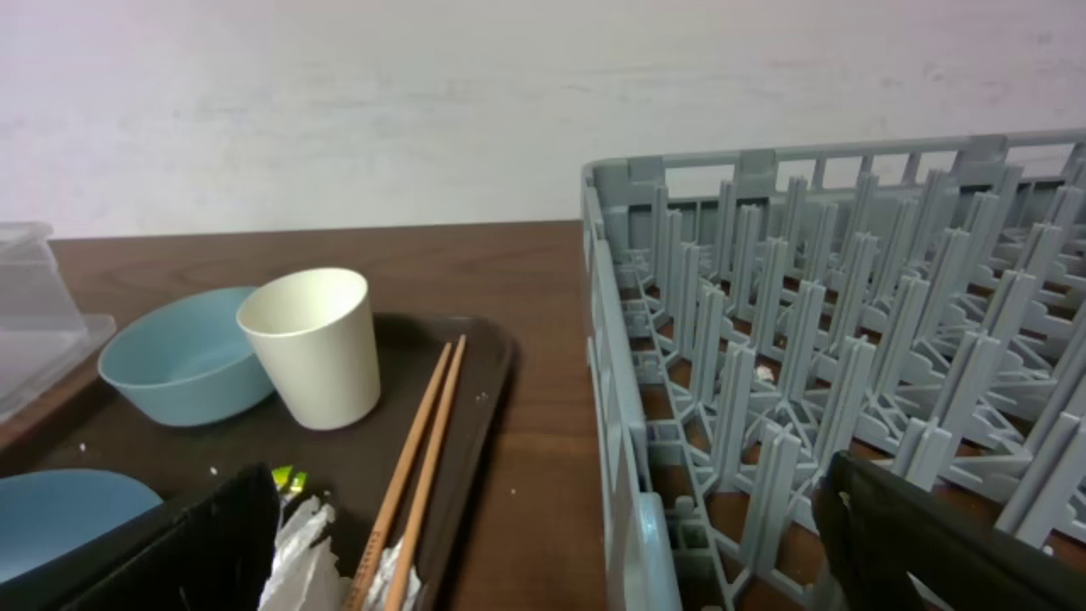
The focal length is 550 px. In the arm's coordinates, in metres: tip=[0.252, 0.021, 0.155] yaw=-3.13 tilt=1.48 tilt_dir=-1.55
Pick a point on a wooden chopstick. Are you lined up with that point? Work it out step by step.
Wooden chopstick: pixel (379, 535)
Where the gripper would land if it went straight down: below the picture
Error right in the picture ≈ -0.096 m
Error up in the picture ≈ 0.114 m
Picture right, in the arm's axes = (cos(yaw), sin(yaw)) = (cos(-3.13), sin(-3.13)) = (-1.000, -0.012)
Picture up, in the arm's axes = (-sin(yaw), cos(yaw)) = (0.012, -1.000)
Move = error right × picture right + error up × picture up = -0.096 × (-1.000, -0.012) + 0.114 × (0.012, -1.000) = (0.097, -0.113) m
Target = tip + move = (0.252, 0.021) + (0.097, -0.113) = (0.349, -0.092) m
Distance to move = √(0.097² + (-0.113)²) = 0.149 m
Lined up (within 0.02 m)? 0.149 ≥ 0.02, so no
